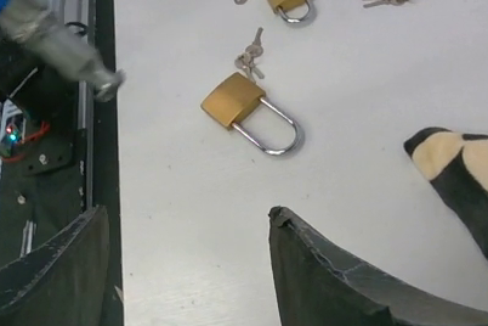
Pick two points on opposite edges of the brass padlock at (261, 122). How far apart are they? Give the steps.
Real span: about 10.6 cm
Edge pixels: (217, 87), (293, 148)
Apparent span = sqrt((293 - 217)^2 + (148 - 87)^2) = 97 px
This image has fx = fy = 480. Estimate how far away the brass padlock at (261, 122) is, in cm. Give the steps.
Distance = focal length * real span / apparent span = 480 * 10.6 / 97 = 52.5 cm
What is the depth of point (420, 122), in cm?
43.6
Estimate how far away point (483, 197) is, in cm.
34.3
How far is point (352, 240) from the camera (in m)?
0.405
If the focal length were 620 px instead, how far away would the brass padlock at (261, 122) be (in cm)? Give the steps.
Distance = focal length * real span / apparent span = 620 * 10.6 / 97 = 67.8 cm
